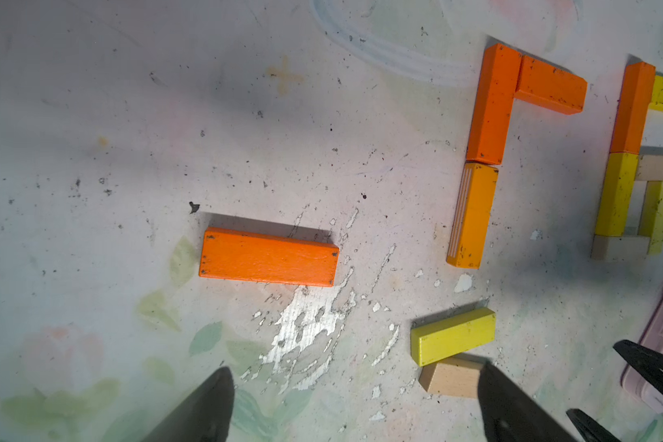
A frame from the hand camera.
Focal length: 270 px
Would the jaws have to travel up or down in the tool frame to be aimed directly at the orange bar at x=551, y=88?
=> up
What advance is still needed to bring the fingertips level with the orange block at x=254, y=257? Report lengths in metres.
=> 0.087 m
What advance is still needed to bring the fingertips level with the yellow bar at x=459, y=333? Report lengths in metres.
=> 0.119 m
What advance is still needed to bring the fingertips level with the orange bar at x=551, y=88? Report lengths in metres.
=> 0.208 m
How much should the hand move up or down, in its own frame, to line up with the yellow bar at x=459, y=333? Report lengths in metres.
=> down: 0.119 m
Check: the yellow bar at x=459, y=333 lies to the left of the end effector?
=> nope
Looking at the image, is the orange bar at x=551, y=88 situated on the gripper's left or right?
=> right
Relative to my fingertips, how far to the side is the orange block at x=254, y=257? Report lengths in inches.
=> left: 2.6 in
